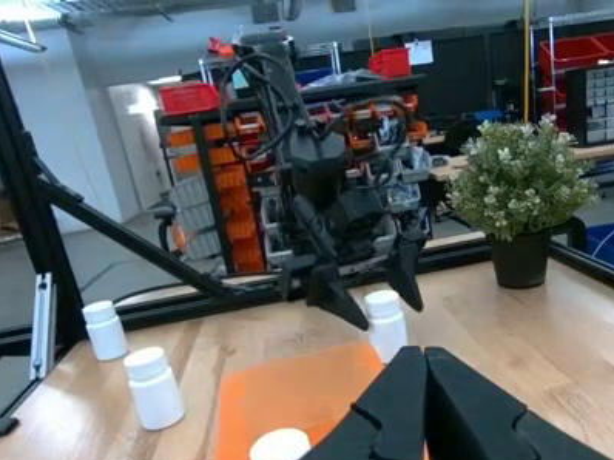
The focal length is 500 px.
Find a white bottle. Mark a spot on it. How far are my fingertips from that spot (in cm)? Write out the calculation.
Where the fingertips would meet: pixel (422, 367), depth: about 10.9 cm
White bottle: pixel (155, 386), depth: about 48.0 cm
Ahead = object depth - fingertip depth = 48.0 - 10.9 = 37.1 cm
Right of the fingertips: about -22.2 cm
Down from the fingertips: about 8.2 cm
Straight-line distance = sqrt(ahead^2 + right^2 + down^2) = sqrt(37.1^2 + (-22.2)^2 + 8.2^2) = 44.0 cm
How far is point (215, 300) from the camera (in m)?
0.78
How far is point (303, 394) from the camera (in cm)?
44.9
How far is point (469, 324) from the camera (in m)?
0.62
